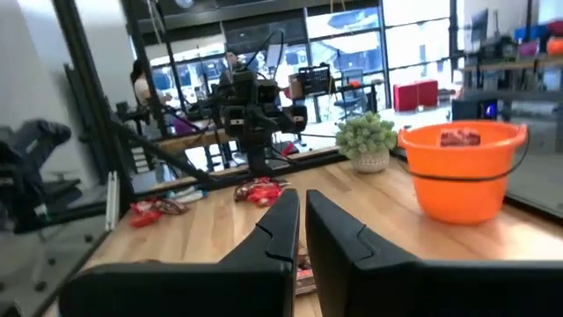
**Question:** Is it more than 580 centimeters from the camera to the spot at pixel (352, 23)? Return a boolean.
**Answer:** False

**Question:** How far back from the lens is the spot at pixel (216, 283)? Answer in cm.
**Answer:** 3.4 centimeters

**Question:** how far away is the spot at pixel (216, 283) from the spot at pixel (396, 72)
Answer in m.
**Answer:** 5.130 meters

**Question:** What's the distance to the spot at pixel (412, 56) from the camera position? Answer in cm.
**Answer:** 455.7 centimeters

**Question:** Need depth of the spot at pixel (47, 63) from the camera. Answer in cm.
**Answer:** 335.4 centimeters

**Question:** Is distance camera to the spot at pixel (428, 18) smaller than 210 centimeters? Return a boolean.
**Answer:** False

